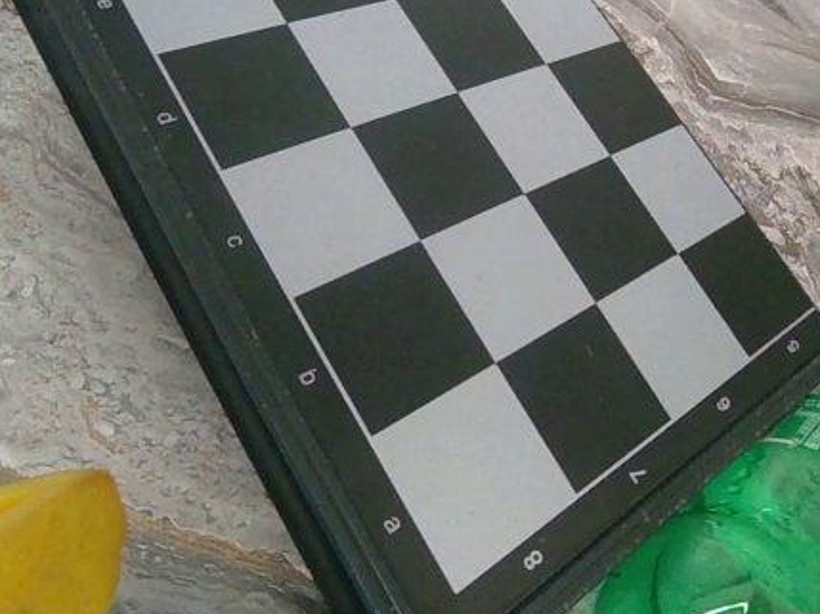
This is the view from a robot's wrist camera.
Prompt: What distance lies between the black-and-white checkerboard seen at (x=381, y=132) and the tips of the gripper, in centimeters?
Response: about 14.6 centimeters

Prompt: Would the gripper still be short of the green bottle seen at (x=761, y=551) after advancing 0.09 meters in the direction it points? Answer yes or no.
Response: no

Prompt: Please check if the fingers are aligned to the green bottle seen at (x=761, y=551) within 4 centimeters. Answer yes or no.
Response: no

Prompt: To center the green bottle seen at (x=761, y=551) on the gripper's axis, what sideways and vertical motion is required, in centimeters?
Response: 6.8 centimeters to the right, 8.2 centimeters down

